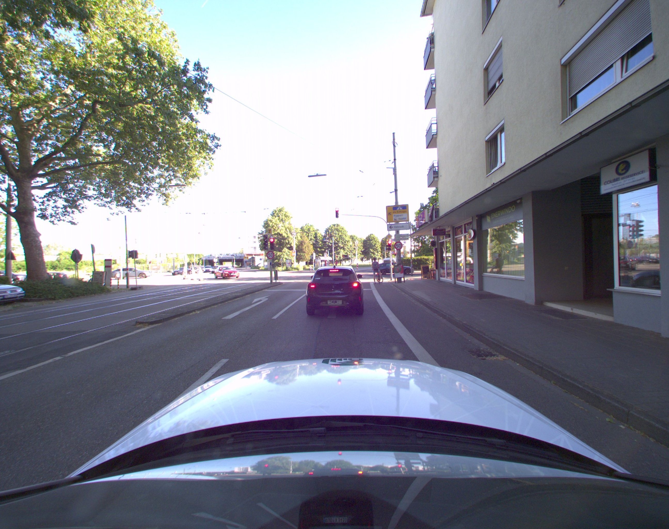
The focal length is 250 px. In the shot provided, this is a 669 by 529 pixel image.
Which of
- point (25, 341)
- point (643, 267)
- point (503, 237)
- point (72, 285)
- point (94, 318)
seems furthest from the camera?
point (72, 285)

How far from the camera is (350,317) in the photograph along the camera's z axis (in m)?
6.99

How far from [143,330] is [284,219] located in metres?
54.3

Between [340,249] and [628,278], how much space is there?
72255mm

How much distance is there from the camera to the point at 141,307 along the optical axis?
9258 mm

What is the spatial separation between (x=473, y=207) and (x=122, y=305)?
13.9 metres

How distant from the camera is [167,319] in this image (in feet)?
22.4

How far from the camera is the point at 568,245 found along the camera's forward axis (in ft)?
22.8

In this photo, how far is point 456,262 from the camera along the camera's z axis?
533 inches

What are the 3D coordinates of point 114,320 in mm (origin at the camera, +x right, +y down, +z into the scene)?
(-6318, 1597, 7036)

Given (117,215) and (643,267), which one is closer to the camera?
(643,267)

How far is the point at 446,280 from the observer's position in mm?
15267

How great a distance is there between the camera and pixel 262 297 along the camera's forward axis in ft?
37.4

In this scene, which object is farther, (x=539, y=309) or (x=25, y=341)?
(x=539, y=309)

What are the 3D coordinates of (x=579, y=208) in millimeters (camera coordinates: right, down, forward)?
(6618, -1490, 6901)

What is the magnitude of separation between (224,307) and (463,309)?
25.3 feet

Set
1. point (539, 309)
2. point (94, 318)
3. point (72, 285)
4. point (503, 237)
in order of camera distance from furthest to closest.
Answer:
point (72, 285) > point (503, 237) > point (94, 318) > point (539, 309)

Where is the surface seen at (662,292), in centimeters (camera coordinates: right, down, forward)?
(517, 47, 400)

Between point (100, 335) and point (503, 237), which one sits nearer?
point (100, 335)

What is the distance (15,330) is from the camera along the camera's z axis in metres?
6.19

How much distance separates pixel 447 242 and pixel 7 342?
16.9 meters

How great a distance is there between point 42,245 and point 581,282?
25463 mm

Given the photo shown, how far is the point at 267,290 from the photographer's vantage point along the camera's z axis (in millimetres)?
14505
